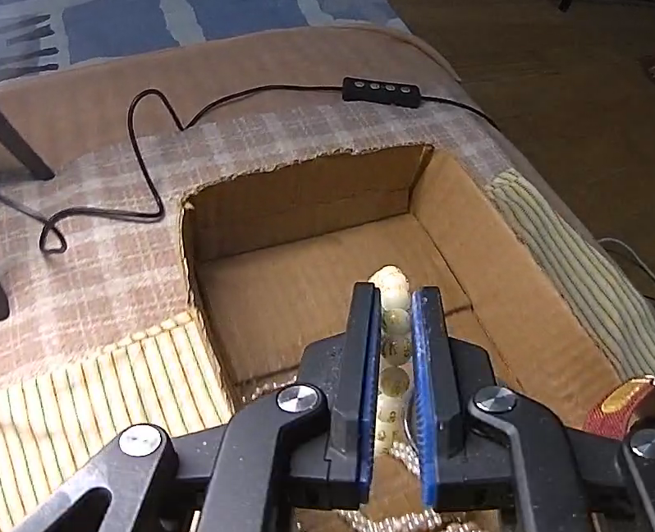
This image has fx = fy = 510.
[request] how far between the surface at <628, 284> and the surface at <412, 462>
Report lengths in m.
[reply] 0.222 m
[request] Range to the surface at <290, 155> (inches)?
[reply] 14.4 in
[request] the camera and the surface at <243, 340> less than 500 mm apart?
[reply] Yes
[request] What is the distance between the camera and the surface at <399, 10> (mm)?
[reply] 1195 mm
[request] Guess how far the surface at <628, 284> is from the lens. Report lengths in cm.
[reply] 33.8 cm
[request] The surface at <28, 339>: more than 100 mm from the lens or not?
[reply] Yes
